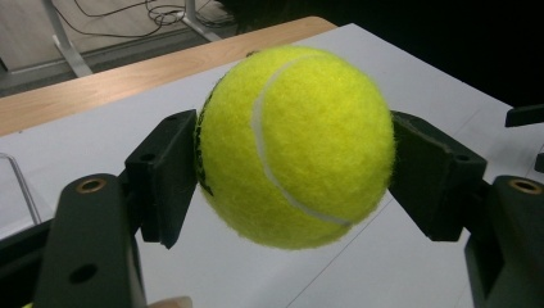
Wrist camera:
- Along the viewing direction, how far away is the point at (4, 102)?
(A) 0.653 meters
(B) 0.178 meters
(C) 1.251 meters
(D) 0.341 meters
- (D) 0.341 meters
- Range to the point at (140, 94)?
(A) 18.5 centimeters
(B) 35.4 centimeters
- (B) 35.4 centimeters
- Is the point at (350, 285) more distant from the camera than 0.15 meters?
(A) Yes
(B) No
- (A) Yes
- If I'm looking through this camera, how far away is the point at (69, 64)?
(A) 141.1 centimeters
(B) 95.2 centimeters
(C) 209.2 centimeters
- (A) 141.1 centimeters
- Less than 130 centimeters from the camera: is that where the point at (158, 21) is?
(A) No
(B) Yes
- (A) No
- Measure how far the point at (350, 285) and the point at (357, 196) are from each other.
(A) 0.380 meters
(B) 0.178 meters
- (B) 0.178 meters
